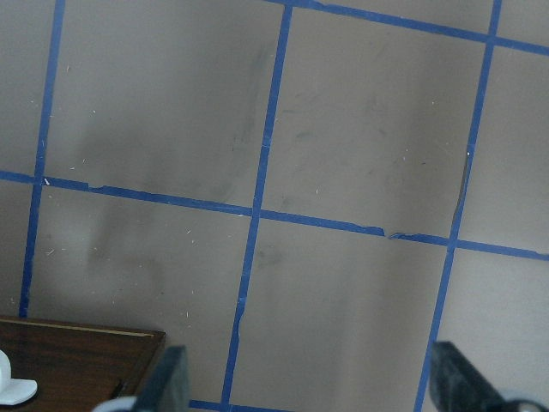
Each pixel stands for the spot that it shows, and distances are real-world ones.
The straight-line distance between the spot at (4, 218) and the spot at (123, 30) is 24.3 centimetres.
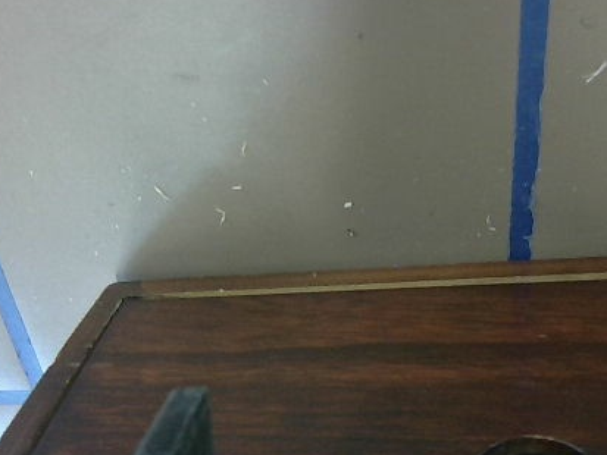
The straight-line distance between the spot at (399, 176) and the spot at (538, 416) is 10.5 centimetres.
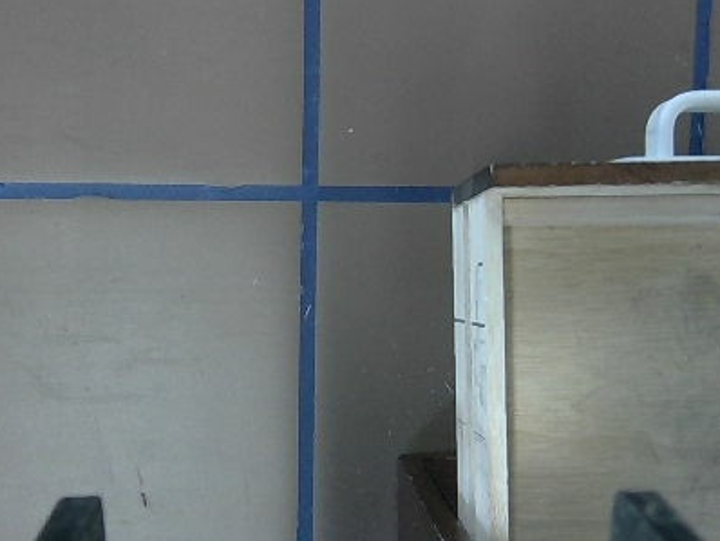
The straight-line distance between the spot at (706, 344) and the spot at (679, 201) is 7.9 centimetres.
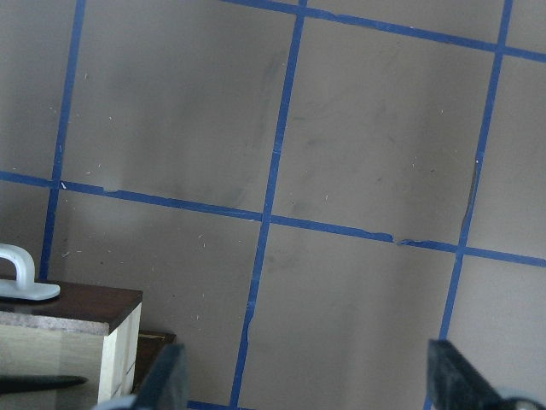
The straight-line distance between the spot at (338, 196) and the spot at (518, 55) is 26.3 centimetres.
